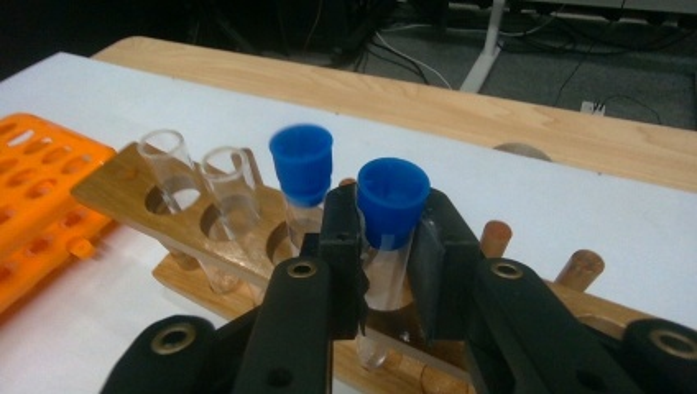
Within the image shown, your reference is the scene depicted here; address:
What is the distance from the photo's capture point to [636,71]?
1388mm

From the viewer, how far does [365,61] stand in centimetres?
163.9

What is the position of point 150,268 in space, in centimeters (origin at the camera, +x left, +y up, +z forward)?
(12.3, -4.5, 22.1)

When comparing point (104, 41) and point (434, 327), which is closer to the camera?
point (434, 327)

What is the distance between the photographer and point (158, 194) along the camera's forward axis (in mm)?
147

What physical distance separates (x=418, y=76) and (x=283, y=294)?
1.58 m

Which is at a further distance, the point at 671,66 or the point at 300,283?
the point at 671,66

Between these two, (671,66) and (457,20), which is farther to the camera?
(457,20)

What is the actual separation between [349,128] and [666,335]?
25.5 cm

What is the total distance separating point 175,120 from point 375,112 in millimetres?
186

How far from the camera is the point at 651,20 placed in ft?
5.17

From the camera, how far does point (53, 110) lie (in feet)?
1.18

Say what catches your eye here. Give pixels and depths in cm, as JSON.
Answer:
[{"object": "light wooden test tube rack", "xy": [124, 192], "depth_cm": 14.4}, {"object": "blue cap", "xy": [392, 204], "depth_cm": 7.2}]

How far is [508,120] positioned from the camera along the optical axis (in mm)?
316

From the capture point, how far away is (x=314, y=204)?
88mm

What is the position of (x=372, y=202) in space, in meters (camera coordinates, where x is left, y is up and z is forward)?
(-0.005, -0.001, 0.072)

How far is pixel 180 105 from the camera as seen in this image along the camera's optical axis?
343 mm

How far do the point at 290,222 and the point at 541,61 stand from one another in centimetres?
172.5
